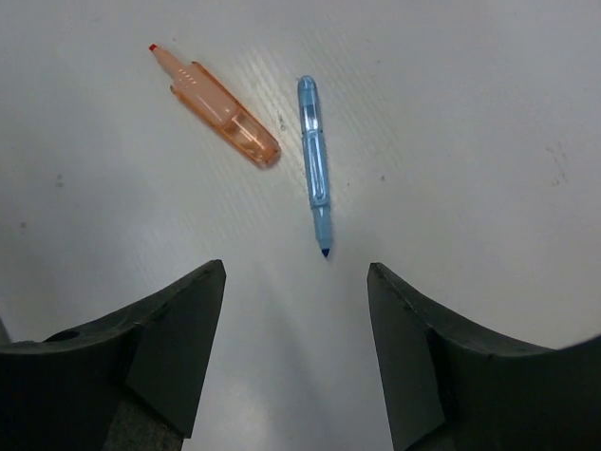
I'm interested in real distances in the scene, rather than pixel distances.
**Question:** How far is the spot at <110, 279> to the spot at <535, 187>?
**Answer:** 29.2 cm

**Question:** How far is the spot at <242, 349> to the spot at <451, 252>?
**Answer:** 15.3 cm

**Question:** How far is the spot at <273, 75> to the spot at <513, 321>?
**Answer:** 22.7 cm

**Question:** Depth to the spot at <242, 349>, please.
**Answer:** 25.1 cm

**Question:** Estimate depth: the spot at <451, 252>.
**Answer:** 24.2 cm

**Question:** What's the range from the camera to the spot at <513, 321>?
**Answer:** 23.9 cm

